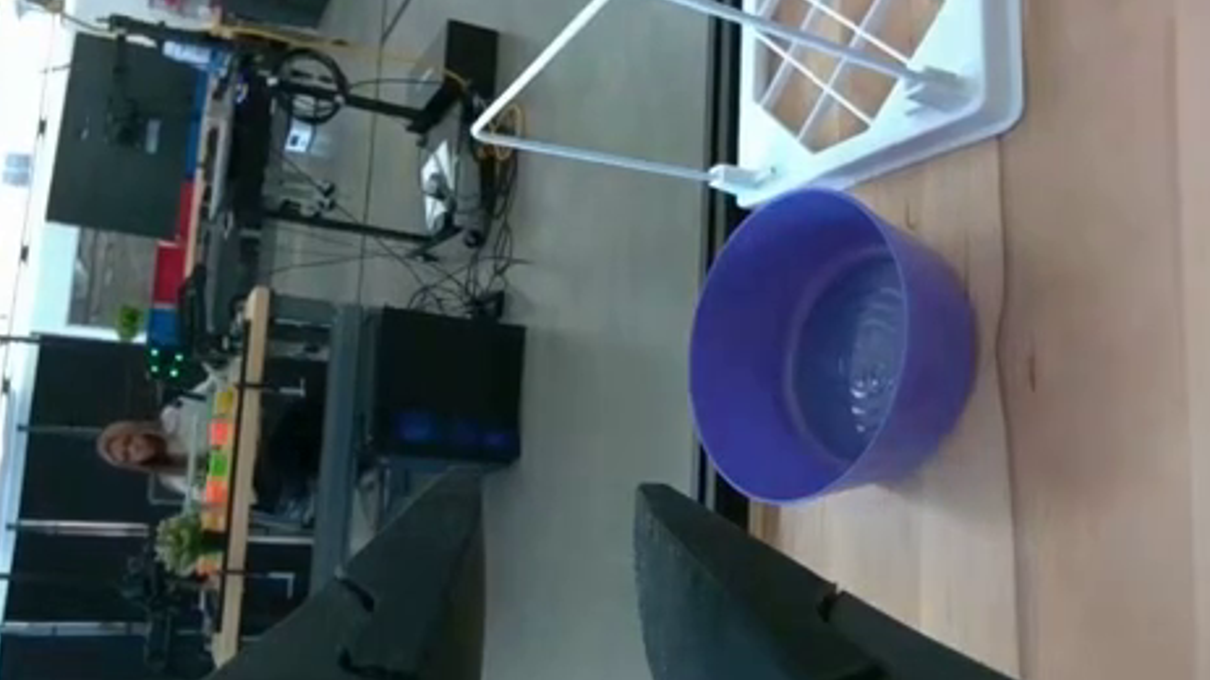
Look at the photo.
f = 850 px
Compared to 2 inches, is the purple mini bowl wider? Return JSON.

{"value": true}

I'd like the distance from the camera to the white rack. Report lengths in inches. Return JSON.

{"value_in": 11.4}

Camera-to-purple mini bowl range (inches)? Return JSON.

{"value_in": 14.0}

